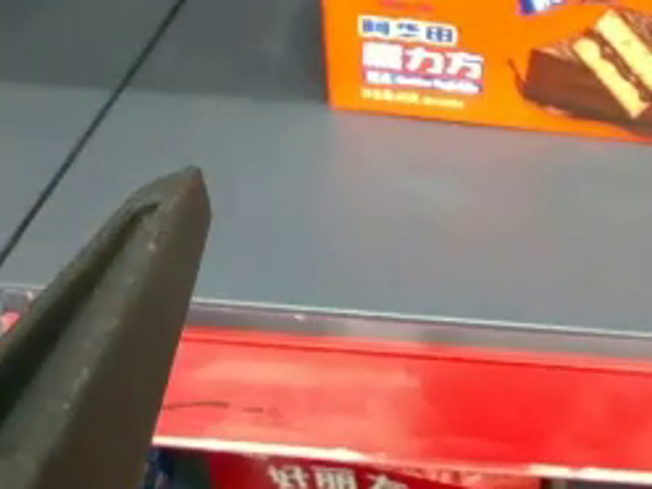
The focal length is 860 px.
Q1. Estimate the distance that separates the surface at (x=416, y=332) and the surface at (x=613, y=411). (in metres) Leave out the unit.
A1. 0.06

Q2. Give me the range from the camera to the surface at (x=613, y=411). (in metres) Leave out the unit.
A2. 0.24

Q3. Between the surface at (x=556, y=248) and the surface at (x=372, y=274), how far is it? (in metres) Leave out the unit.
A3. 0.06

Q4. What distance separates the surface at (x=240, y=251) from the camera? (in metres) Leave out the unit.
A4. 0.27

Q5. Estimate the distance that separates the surface at (x=240, y=251) and the surface at (x=53, y=1). (in metres) Leave out the unit.
A5. 0.20

Q6. Does the surface at (x=53, y=1) fall at a range of less than 0.7m from the camera? (yes/no)
A6. Yes

Q7. From the camera, how far is the surface at (x=372, y=274)? (in metres) Leave out the unit.
A7. 0.26

